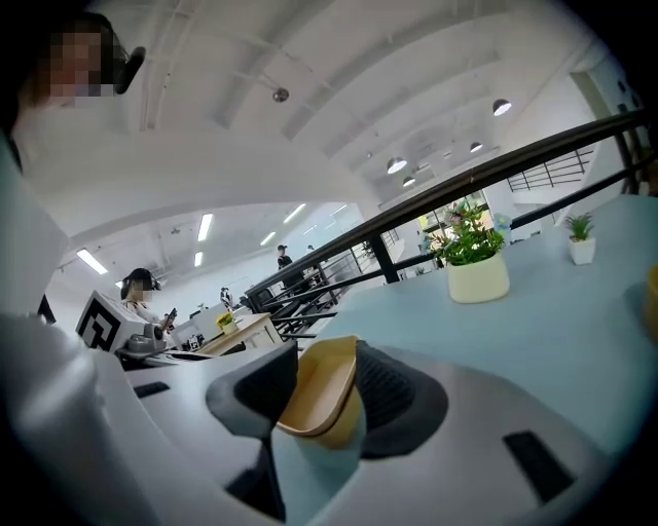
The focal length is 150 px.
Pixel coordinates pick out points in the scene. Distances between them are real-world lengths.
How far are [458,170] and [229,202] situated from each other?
21.961ft

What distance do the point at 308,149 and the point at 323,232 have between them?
2625 millimetres

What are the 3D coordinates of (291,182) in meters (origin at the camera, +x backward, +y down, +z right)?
(-2.530, -1.499, -0.652)

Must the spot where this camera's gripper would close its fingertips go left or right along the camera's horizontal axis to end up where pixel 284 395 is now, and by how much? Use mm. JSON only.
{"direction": "left", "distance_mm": 18}

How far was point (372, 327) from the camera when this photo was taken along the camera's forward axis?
1.142 feet

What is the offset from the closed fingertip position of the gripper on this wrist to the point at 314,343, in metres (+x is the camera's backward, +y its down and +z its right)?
(-0.164, 0.090, -0.019)

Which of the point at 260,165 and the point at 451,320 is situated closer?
the point at 451,320

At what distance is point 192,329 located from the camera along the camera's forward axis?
44.06 inches

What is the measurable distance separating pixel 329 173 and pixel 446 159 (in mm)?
4168

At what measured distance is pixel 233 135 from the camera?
1.801 meters

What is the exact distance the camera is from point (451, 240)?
25.2 centimetres

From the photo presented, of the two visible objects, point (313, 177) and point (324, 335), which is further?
point (313, 177)

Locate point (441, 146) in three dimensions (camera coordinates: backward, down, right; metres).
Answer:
(-3.589, -3.868, 3.640)

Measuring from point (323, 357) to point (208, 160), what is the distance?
246.8 cm

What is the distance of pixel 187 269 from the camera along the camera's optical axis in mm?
3951

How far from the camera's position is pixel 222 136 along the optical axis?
5.398 ft

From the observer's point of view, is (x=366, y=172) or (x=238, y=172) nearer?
(x=238, y=172)

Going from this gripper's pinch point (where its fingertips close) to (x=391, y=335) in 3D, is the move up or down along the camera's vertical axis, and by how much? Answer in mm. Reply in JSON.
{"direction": "down", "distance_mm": 86}

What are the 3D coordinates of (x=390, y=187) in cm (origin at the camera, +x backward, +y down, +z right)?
(-547.5, -310.2, 242.5)

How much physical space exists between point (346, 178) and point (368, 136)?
52.36 inches

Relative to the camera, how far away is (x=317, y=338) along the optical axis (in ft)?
1.377

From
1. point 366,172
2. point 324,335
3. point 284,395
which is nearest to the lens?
point 284,395

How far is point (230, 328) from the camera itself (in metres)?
1.061

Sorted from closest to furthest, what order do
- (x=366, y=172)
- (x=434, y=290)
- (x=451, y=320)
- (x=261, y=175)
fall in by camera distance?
(x=451, y=320) → (x=434, y=290) → (x=261, y=175) → (x=366, y=172)

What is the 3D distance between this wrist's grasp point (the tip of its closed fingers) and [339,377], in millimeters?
166

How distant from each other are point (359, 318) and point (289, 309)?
6.538 ft

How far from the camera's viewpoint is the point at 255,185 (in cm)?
195.5
